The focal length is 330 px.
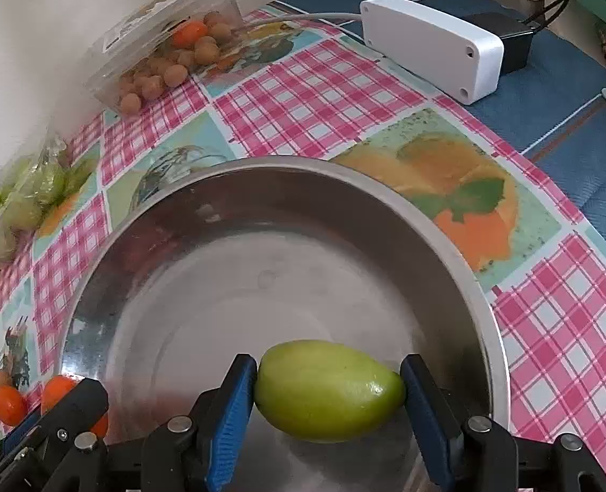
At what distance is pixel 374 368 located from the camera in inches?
4.00

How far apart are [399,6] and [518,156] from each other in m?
0.138

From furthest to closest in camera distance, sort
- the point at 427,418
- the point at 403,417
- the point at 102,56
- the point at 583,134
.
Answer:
the point at 102,56, the point at 583,134, the point at 403,417, the point at 427,418

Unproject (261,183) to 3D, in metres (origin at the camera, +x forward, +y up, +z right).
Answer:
(0.165, 0.032, -0.021)

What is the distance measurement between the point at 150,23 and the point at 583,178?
1.212 ft

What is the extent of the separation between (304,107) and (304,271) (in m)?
0.127

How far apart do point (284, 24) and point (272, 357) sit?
34.8cm

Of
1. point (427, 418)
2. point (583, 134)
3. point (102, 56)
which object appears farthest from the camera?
point (102, 56)

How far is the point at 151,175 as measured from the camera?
0.788 feet

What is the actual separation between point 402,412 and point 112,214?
25.2 cm

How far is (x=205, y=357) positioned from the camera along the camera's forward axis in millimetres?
160

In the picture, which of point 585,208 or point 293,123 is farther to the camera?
point 293,123

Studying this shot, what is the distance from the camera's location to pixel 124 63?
23.8 cm

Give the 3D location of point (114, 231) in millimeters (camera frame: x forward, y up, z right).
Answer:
(174, 11, -114)

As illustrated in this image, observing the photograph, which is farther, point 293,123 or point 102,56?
point 102,56

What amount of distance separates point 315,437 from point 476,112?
0.205m

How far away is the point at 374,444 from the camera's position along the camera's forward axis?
0.385 feet

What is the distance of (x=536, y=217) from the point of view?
13.8cm

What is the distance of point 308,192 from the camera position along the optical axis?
15.6 centimetres

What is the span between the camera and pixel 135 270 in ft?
0.598

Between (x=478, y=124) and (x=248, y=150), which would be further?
(x=248, y=150)

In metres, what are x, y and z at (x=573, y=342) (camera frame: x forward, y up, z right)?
(0.106, -0.041, 0.123)

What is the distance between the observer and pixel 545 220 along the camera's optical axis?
0.135 metres
